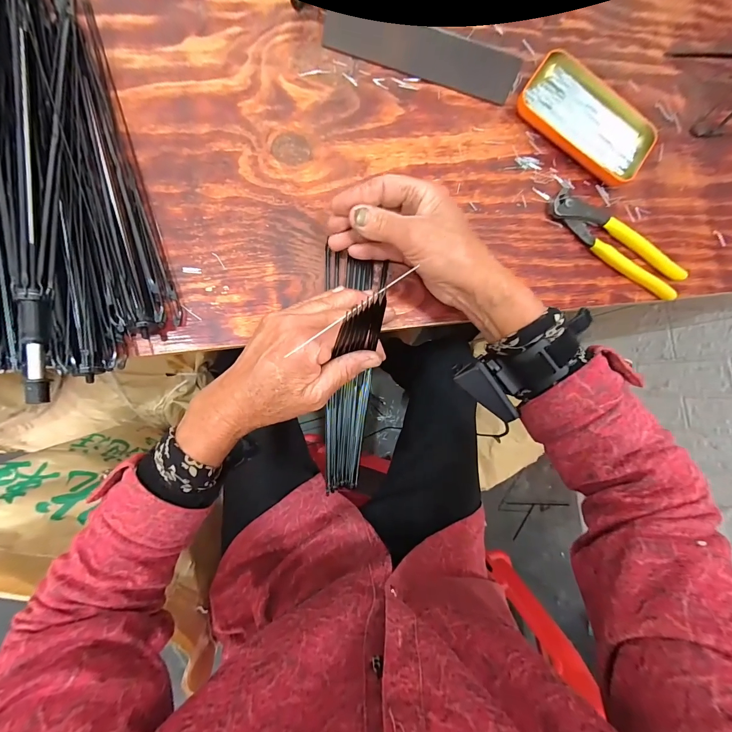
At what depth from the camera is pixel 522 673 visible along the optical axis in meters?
0.22

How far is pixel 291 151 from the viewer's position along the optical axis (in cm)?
32.2

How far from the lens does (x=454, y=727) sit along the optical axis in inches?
7.65

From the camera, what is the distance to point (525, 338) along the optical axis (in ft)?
0.86

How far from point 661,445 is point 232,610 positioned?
0.49 m

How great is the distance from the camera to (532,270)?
1.152 feet

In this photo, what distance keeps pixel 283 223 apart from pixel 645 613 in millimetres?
388

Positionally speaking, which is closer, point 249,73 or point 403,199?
point 403,199

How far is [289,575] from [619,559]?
1.184 ft

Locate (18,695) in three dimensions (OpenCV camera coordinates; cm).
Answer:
(-20.9, 19.8, 20.4)

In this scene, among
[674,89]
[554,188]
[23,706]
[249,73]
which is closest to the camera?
[23,706]

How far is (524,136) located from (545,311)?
0.23 m

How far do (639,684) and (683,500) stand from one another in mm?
118

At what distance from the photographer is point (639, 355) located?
899 millimetres

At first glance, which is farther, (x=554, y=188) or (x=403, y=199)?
(x=554, y=188)

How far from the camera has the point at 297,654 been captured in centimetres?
24.1

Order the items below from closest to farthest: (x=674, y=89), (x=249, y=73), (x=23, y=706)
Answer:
(x=23, y=706) < (x=249, y=73) < (x=674, y=89)

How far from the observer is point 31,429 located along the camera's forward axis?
76.6 cm

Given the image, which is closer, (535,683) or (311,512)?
(535,683)

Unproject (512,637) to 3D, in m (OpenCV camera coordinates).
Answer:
(0.108, 0.199, 0.249)

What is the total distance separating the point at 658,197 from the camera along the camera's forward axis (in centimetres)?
38.1

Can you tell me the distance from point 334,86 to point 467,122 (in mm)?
139

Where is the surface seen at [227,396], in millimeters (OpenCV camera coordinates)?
(-106, 23, 258)
